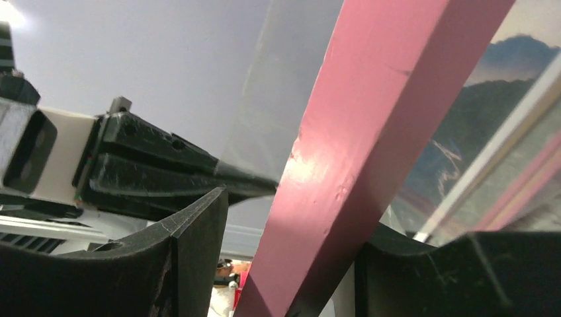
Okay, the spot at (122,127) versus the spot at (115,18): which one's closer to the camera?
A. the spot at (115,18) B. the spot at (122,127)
B
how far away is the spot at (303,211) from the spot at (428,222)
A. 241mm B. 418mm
B
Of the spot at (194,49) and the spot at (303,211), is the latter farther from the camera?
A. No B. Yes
A
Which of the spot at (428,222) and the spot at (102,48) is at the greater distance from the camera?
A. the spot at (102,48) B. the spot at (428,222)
A
